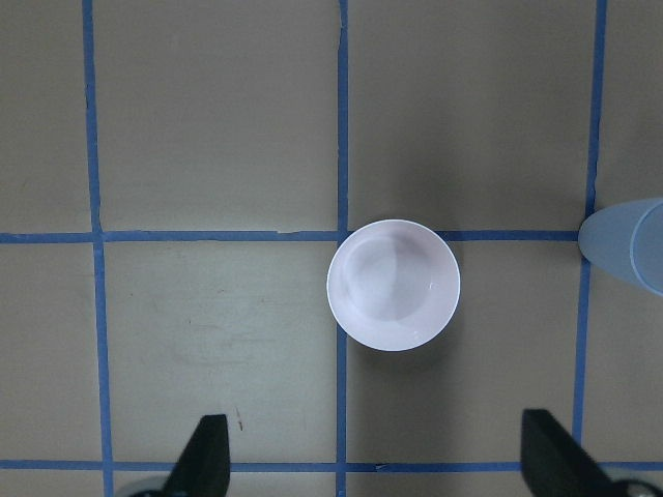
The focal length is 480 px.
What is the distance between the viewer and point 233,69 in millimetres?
455

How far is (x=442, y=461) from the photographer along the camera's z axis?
494 millimetres

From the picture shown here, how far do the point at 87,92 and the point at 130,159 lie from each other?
7.4cm

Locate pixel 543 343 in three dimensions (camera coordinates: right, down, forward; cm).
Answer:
(20.9, 9.3, 48.1)

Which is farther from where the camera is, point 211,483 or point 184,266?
point 184,266

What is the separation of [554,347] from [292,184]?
30.7 centimetres

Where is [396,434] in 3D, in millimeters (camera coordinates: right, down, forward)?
(63, 188, 491)

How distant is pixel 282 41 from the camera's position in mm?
452

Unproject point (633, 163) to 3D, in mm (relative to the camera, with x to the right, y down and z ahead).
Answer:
(289, -84, 462)

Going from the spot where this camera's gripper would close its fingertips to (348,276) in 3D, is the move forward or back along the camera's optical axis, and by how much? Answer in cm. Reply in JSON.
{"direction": "forward", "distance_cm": 31.2}

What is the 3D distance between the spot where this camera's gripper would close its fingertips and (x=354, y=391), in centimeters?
33.8

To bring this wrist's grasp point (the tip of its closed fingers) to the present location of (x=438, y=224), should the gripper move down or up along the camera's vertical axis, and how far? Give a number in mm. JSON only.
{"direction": "up", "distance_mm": 83}

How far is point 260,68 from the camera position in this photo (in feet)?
1.493

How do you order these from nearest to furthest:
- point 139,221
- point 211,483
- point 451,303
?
point 211,483 < point 451,303 < point 139,221

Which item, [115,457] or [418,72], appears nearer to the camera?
[418,72]

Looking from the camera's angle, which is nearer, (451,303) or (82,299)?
(451,303)

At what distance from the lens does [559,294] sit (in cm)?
47.6

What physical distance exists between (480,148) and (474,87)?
57mm

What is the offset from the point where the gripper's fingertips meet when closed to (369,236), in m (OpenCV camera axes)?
(0.021, -0.071, 0.299)

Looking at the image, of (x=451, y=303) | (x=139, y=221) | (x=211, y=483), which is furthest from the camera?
(x=139, y=221)

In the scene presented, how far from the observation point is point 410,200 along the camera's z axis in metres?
0.467

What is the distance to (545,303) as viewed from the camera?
0.477 metres

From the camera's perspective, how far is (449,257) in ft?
1.421

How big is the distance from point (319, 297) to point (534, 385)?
23.4cm

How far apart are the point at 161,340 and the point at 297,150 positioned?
0.233 metres

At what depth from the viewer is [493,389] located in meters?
0.486

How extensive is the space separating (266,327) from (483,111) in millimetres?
298
